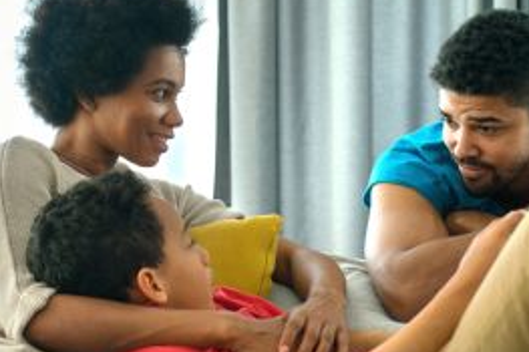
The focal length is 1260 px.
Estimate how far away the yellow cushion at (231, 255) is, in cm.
210.4
